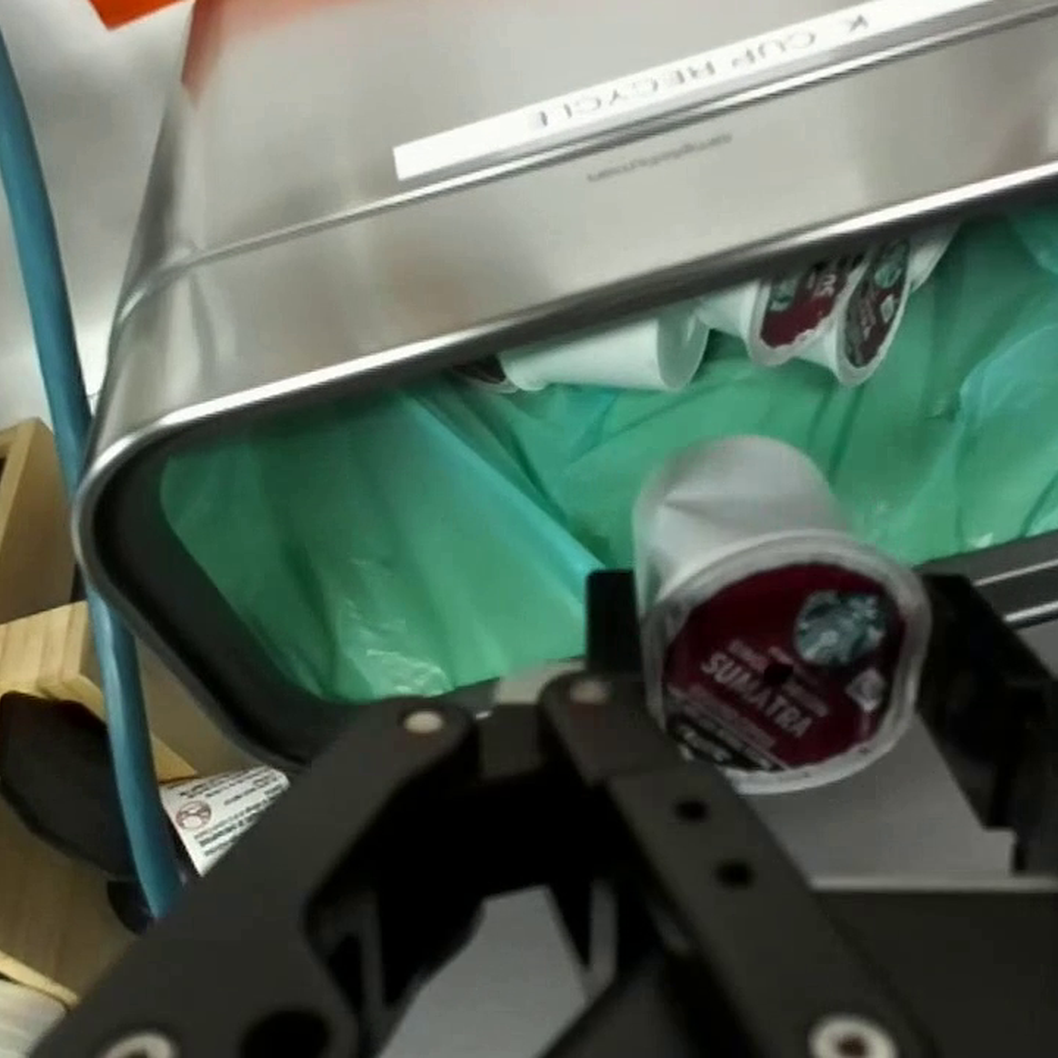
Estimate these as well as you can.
- Compute the depth of the silver bin in camera coordinates. Answer in centimeters. Digits only.
= 18.5
- Please tell me how long the coffee pod is. Answer in centimeters. Digits only.
= 5.7
- I'd like to know the width of the coffee pod. Answer in centimeters. Digits only.
= 4.0
- I want to know how far the coffee pod is from the camera. Answer in centimeters. Digits only.
= 14.8
